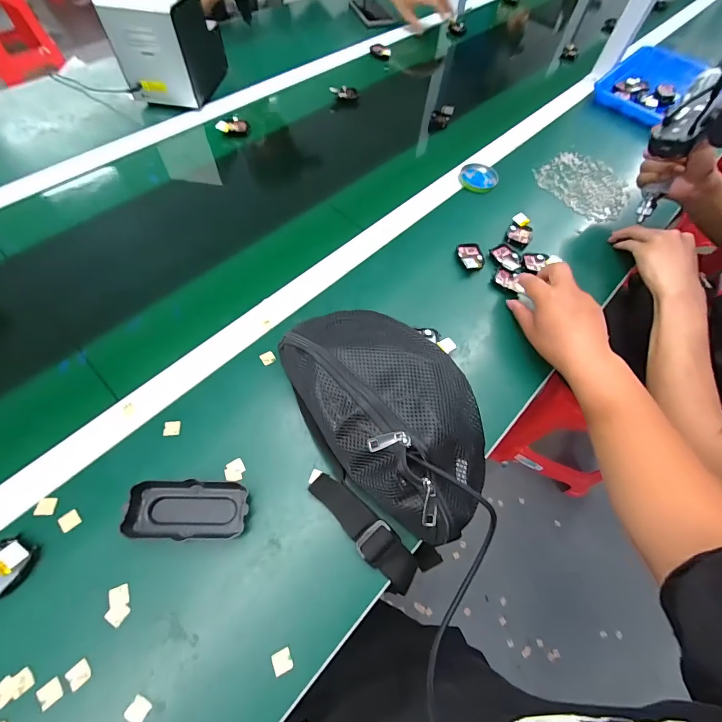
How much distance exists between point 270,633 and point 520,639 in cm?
92.6

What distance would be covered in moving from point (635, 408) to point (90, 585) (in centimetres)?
55.7

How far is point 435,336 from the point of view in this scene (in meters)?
0.467

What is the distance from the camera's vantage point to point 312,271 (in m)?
0.509

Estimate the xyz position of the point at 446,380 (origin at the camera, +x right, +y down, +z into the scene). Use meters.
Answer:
(0.084, 0.019, 0.350)

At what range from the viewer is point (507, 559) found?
40.42 inches

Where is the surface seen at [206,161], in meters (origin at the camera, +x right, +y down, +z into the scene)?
(-0.335, -0.432, 0.768)

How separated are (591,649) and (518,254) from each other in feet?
3.460

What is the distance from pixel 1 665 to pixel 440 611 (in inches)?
37.37

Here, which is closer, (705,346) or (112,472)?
(112,472)

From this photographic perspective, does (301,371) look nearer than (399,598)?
Yes

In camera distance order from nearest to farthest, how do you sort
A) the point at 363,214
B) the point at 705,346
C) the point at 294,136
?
the point at 705,346 → the point at 363,214 → the point at 294,136

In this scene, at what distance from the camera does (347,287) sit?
49.9cm

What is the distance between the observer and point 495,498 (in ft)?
3.595

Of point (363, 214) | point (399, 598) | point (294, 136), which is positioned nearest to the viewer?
point (363, 214)

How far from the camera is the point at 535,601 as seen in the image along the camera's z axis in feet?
3.210

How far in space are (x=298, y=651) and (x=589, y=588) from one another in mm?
1027

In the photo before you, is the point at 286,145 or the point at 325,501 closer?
the point at 325,501

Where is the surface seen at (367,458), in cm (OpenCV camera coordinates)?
(0.6, 9.3, 33.8)

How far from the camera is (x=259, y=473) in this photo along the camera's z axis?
381mm

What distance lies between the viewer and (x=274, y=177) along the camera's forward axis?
4.012 ft

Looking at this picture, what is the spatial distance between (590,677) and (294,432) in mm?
1094

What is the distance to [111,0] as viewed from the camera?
562 millimetres
